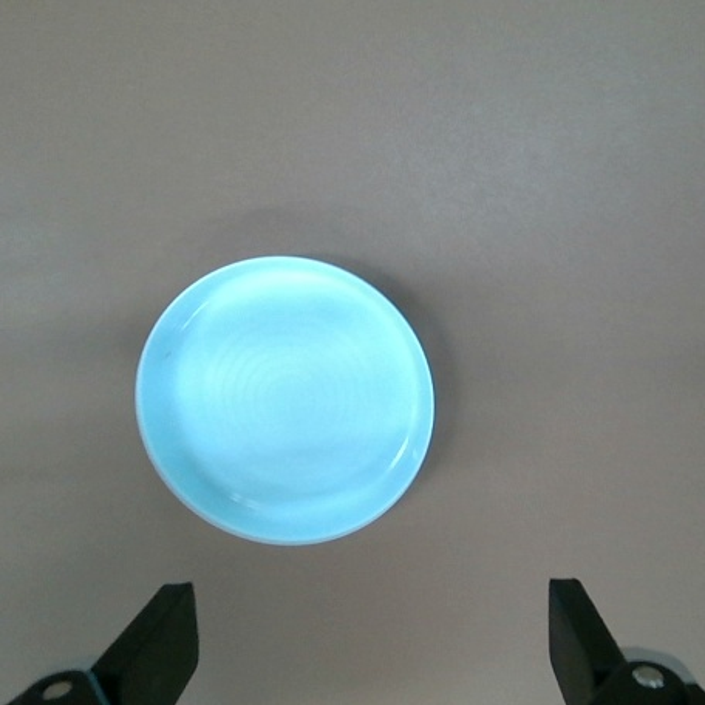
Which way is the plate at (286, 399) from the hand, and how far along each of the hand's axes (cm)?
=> 6.8 left, 1.7 up, 22.7 forward
